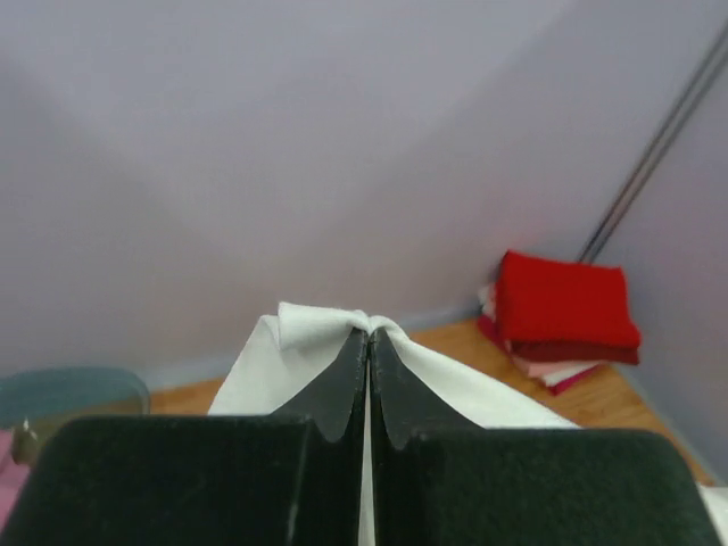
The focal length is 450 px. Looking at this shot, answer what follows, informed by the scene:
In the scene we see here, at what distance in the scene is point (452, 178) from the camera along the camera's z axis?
0.704 meters

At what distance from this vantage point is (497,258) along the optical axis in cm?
90.7

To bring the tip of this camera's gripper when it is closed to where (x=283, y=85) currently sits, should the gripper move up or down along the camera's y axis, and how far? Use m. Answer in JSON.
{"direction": "up", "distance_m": 0.239}

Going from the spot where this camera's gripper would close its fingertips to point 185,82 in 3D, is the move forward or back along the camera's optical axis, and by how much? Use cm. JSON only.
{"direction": "forward", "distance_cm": 31.6}

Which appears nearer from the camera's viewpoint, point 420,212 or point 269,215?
point 269,215

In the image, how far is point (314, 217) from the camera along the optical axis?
0.655 metres

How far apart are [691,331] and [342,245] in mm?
678

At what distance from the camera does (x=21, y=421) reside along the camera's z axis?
648 millimetres

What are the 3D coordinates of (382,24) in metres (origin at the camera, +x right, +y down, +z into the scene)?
(0.012, -0.286, 0.501)

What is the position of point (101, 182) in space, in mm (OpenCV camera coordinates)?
(-308, -107, 502)

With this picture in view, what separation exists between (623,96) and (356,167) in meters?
0.470

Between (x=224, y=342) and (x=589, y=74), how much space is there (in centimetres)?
72.9

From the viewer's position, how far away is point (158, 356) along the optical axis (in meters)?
0.733

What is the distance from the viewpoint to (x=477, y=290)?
96.2cm

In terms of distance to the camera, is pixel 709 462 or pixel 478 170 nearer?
pixel 478 170

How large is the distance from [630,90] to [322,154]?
0.525 meters

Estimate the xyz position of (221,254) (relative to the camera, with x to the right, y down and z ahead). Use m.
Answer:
(-0.216, -0.032, 0.636)

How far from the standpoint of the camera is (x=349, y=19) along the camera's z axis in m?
0.484

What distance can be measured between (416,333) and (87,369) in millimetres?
584

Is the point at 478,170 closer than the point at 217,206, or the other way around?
the point at 217,206

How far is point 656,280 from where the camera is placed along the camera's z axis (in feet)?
2.881

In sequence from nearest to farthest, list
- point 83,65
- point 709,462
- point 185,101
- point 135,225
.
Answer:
point 83,65, point 185,101, point 135,225, point 709,462

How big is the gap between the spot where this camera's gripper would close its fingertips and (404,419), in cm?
7.6

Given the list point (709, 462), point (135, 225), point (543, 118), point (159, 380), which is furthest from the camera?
point (709, 462)

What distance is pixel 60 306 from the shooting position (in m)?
0.594

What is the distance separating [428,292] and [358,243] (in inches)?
9.18

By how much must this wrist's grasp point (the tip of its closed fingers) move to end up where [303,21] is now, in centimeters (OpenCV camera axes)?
(-7.2, -29.1, 31.8)
